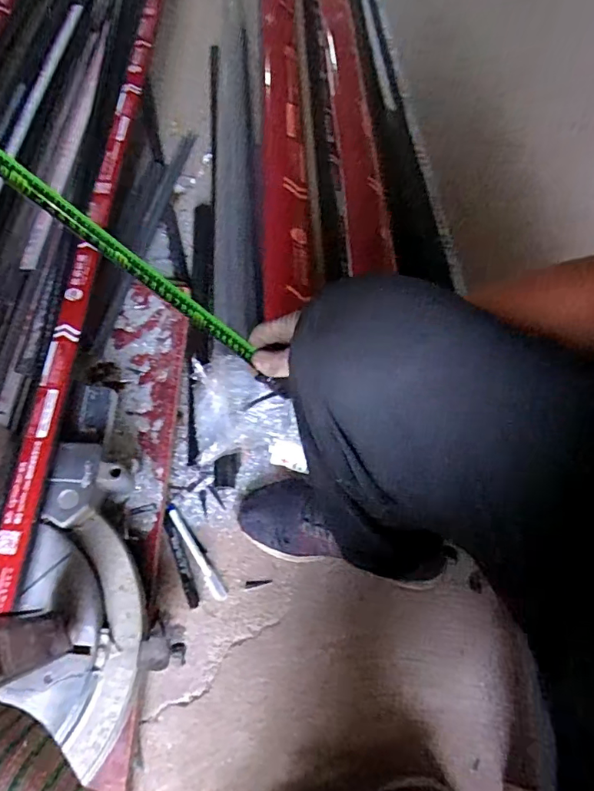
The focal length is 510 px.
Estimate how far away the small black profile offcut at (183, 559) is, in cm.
69.6
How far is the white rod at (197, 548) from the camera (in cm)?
70.7
